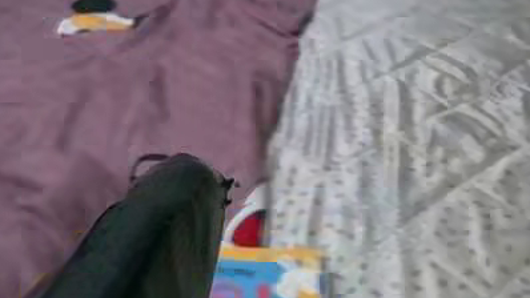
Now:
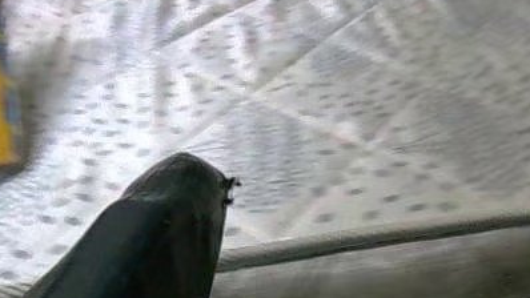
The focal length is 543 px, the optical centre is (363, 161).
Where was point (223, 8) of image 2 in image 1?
[456, 179]
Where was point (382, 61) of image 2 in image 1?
out of view
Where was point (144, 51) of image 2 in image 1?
[390, 227]
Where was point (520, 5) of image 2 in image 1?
out of view
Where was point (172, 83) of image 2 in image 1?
[419, 272]
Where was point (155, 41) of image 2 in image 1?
[399, 217]
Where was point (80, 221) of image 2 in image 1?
out of view
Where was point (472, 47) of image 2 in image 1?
out of view
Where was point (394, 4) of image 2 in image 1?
out of view
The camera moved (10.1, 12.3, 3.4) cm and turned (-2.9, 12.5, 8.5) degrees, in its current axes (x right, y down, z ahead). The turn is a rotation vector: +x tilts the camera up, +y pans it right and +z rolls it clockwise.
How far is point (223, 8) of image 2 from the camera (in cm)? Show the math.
Same point in image 1: (456, 179)
Lens distortion: small
Corrected for the turn = (456, 179) rotated by (2.9, -12.5, -8.5) degrees = (337, 146)
Disparity in y = 146 - 8 = 138 px
Pixels from centre = 146 - 161 = -15 px
Depth = (focal length · move down - pixels from centre · move ahead) / disparity = (543 · 12.3 - (-15) · 3.4) / 138 = (6678.9 - (-51)) / 138 = 6729.9 / 138 = 48.8 cm
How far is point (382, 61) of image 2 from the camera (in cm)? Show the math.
Same point in image 1: out of view, so can't triangulate
Estimated depth ≈ 43.9 cm
